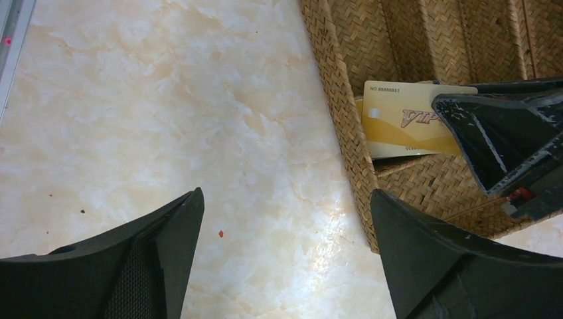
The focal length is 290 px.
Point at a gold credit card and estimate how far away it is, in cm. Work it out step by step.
Position in the image: (402, 122)
Edges: (414, 148), (421, 83)
Span in the image = √((421 − 414)² + (148 − 83)²) = 65 px
Real span ≈ 5.3 cm
Depth = focal length × real span / span in the image = 290 × 5.3 / 65 = 23.6 cm
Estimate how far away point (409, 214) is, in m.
0.106
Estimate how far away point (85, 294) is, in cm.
6.3
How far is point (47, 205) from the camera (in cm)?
26.5
